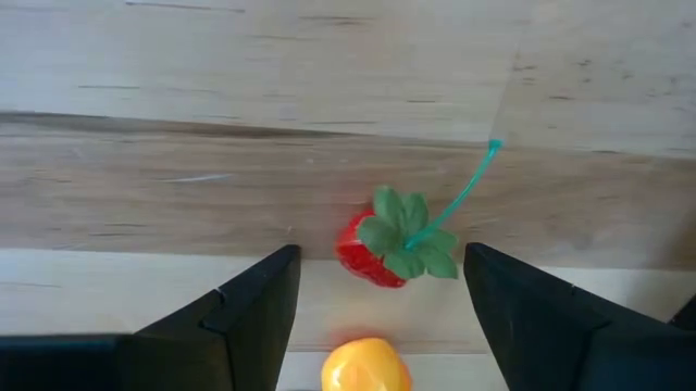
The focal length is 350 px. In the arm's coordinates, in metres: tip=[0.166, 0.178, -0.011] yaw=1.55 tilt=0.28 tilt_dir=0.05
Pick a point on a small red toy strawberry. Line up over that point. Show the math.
Small red toy strawberry: at (385, 259)
Going straight down, the gripper lands at: (388, 254)
Gap right in the picture ≈ -0.002 m
Gap up in the picture ≈ 0.011 m
Picture right, in the arm's axes = (cos(yaw), sin(yaw)) = (cos(1.55), sin(1.55)) = (0.021, 1.000)
Picture up, in the arm's axes = (-sin(yaw), cos(yaw)) = (-1.000, 0.021)
Move = gap right * picture right + gap up * picture up = -0.002 * (0.021, 1.000) + 0.011 * (-1.000, 0.021) = (-0.011, -0.002) m
Goal = tip + move = (0.166, 0.178) + (-0.011, -0.002) = (0.155, 0.176) m
Length of the move = sqrt((-0.011)^2 + (-0.002)^2) = 0.011 m
Already lined up (within 0.02 m)? 0.011 < 0.02, so yes
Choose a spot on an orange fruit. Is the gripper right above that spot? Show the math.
Orange fruit: at (363, 365)
Going straight down, the gripper lands at: (388, 254)
Gap right in the picture ≈ -0.007 m
Gap up in the picture ≈ -0.040 m
Picture right, in the arm's axes = (cos(yaw), sin(yaw)) = (cos(1.55), sin(1.55)) = (0.021, 1.000)
Picture up, in the arm's axes = (-sin(yaw), cos(yaw)) = (-1.000, 0.021)
Move = gap right * picture right + gap up * picture up = -0.007 * (0.021, 1.000) + (-0.040) * (-1.000, 0.021) = (0.040, -0.008) m
Goal = tip + move = (0.166, 0.178) + (0.040, -0.008) = (0.206, 0.170) m
Length of the move = sqrt(0.040^2 + (-0.008)^2) = 0.041 m
Lined up (within 0.02 m)? 0.041 >= 0.02, so no
